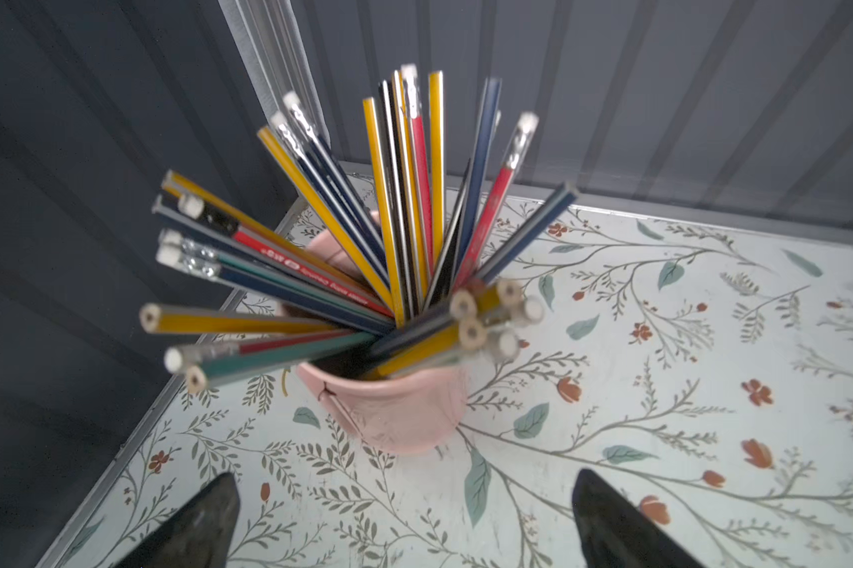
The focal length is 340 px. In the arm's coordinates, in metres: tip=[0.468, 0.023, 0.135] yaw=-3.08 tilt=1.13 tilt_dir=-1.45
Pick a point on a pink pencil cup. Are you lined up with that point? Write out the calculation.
Pink pencil cup: pixel (391, 412)
Where the gripper would land if it went straight down: (427, 537)
Offset right in the picture ≈ -0.010 m
Offset up in the picture ≈ 0.039 m
Picture right, in the arm's axes = (cos(yaw), sin(yaw)) = (cos(-3.08), sin(-3.08)) = (-0.998, -0.062)
Picture up, in the arm's axes = (-sin(yaw), cos(yaw)) = (0.062, -0.998)
Move = offset right × picture right + offset up × picture up = -0.010 × (-0.998, -0.062) + 0.039 × (0.062, -0.998) = (0.012, -0.038) m
Goal = tip + move = (0.468, 0.023) + (0.012, -0.038) = (0.480, -0.015) m
Distance to move = √(0.012² + (-0.038)²) = 0.040 m
Lined up (within 0.02 m)? 0.040 ≥ 0.02, so no
